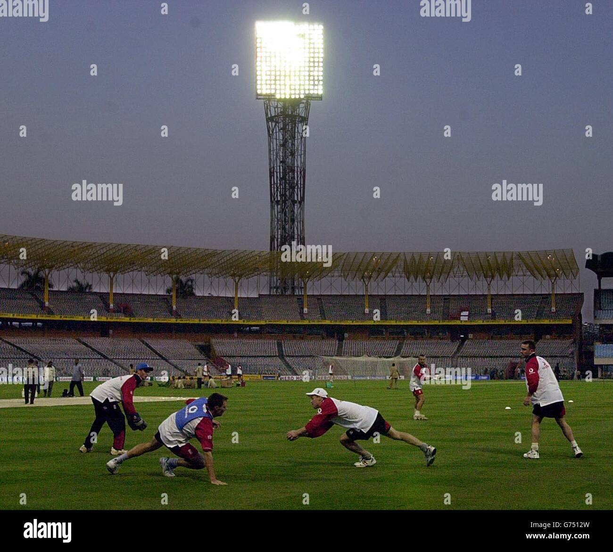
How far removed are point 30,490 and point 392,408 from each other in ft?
73.2

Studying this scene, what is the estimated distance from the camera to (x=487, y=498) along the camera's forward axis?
12.3 metres

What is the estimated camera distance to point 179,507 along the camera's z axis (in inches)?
455

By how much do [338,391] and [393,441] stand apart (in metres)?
32.6

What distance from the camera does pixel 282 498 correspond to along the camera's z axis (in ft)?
40.9

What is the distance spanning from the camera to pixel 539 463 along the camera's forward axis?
53.1ft

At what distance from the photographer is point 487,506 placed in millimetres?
11602

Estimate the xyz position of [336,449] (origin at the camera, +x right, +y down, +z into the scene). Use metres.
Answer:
(0.64, 3.73, 19.03)

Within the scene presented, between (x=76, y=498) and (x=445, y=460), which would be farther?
(x=445, y=460)

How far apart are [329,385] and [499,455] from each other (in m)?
43.9

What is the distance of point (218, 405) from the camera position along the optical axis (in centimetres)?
1370

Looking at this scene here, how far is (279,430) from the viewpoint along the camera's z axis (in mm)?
24344

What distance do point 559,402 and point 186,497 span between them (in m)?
7.62

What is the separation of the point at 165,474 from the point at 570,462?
24.3 feet

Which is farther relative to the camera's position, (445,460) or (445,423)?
(445,423)

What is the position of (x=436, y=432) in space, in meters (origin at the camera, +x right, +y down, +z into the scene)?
(3.43, 4.11, 23.25)

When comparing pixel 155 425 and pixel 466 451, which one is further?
pixel 155 425

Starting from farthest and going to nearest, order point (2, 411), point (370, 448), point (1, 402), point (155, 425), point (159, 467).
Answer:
1. point (1, 402)
2. point (2, 411)
3. point (155, 425)
4. point (370, 448)
5. point (159, 467)

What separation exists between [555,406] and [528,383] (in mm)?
679

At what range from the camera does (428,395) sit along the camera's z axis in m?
48.5

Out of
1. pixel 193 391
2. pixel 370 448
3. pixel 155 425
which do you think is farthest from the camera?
pixel 193 391

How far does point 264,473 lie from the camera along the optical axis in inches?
591

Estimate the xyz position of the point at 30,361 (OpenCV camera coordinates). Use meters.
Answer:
(-12.25, 3.79, 39.19)
